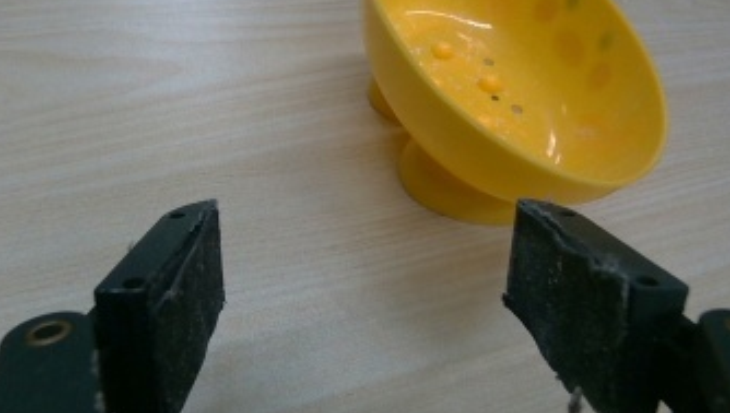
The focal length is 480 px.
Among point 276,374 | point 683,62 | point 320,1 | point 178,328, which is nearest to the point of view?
point 178,328

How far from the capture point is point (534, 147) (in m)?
0.16

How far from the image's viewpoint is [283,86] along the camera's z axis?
0.18 metres

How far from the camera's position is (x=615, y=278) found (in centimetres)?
7.3

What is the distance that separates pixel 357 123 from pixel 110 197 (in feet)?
0.30

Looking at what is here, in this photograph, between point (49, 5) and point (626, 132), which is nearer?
point (626, 132)

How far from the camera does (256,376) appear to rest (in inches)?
4.95

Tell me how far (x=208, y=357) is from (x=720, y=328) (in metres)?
0.11

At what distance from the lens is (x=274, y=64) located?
19.1cm

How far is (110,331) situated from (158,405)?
1.3cm

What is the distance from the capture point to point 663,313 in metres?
0.07

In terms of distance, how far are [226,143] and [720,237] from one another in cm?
18.7

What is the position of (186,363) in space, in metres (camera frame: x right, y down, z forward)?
(-0.030, 0.026, 0.077)

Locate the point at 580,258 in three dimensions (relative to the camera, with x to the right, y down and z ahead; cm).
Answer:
(3.5, 0.8, 8.0)

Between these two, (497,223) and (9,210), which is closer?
(9,210)

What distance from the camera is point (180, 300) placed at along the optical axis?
73 mm

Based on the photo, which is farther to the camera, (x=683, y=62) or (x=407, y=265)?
(x=683, y=62)

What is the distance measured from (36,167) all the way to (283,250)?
8.5 centimetres

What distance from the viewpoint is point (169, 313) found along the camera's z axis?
69mm

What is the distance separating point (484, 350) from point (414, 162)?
0.214ft

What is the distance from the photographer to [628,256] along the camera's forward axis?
0.253 ft

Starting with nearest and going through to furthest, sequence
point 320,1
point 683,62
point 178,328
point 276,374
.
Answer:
1. point 178,328
2. point 276,374
3. point 320,1
4. point 683,62

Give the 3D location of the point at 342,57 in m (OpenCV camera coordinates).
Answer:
(-0.010, -0.063, 0.201)
